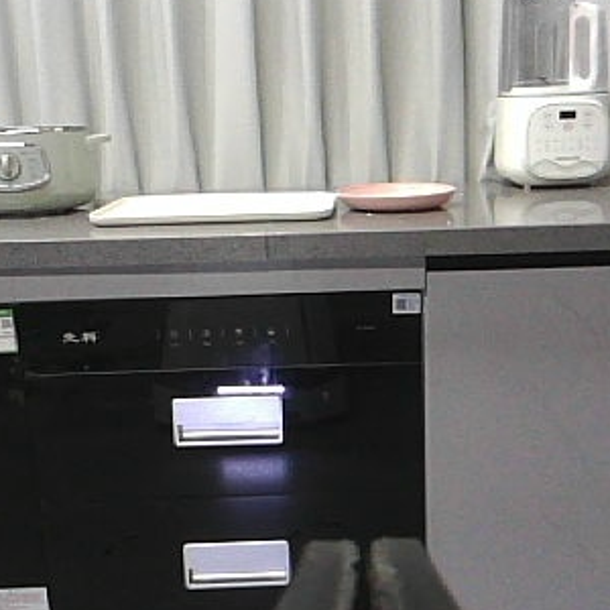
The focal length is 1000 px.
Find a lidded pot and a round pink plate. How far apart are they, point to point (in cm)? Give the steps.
Lidded pot: pixel (13, 165), depth ≈ 160.7 cm
Round pink plate: pixel (395, 196), depth ≈ 159.4 cm
Gap across the image ≈ 61.2 cm
Depth gap = 160.7 − 159.4 = 1.3 cm
Straight-line distance = √(gap across the image² + depth gap²) = √(61.2² + 1.3²) = 61.2 cm
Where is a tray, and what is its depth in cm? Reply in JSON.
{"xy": [214, 208], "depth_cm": 165.4}
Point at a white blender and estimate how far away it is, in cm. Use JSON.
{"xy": [554, 86], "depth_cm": 184.2}
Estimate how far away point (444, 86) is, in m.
1.98
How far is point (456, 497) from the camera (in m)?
1.48
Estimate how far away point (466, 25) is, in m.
1.98
